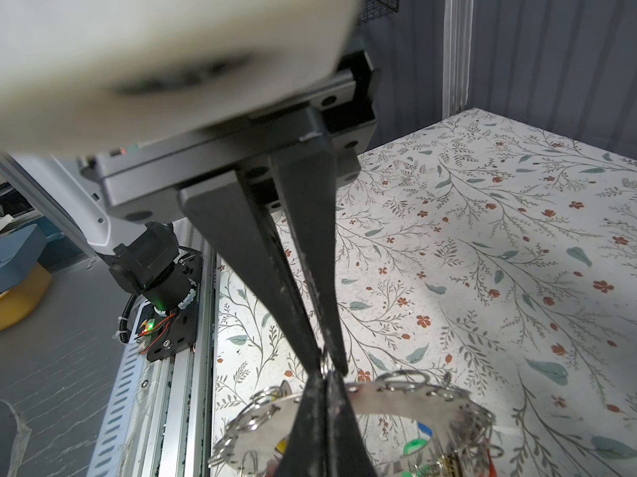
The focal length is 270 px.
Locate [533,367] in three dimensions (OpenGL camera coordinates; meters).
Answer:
(0.213, -0.119, -0.260)

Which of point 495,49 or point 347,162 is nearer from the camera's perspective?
point 347,162

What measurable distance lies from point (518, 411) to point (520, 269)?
0.541ft

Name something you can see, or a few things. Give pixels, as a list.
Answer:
- keyring [376, 400]

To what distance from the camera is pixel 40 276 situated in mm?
609

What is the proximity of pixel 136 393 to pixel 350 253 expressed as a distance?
0.348 metres

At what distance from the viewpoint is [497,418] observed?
9.50 inches

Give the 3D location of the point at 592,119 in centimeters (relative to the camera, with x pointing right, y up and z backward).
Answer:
(49.8, 20.3, -46.5)

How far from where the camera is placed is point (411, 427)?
0.836ft

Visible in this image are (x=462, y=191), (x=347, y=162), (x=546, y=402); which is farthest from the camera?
(x=462, y=191)

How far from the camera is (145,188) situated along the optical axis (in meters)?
0.079

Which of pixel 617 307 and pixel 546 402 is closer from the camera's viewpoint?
pixel 546 402

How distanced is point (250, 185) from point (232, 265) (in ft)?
0.085

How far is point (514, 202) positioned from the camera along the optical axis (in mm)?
418

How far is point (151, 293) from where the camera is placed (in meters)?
0.409

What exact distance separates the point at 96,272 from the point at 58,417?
322mm

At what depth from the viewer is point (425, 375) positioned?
280 mm

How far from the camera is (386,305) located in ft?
1.164
